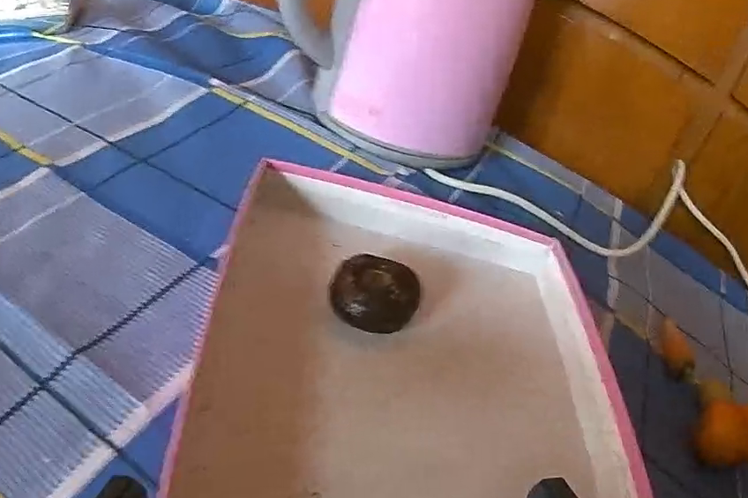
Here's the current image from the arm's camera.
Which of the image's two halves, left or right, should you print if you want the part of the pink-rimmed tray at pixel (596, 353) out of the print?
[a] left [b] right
[a]
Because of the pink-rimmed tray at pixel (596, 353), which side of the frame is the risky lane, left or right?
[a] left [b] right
[b]
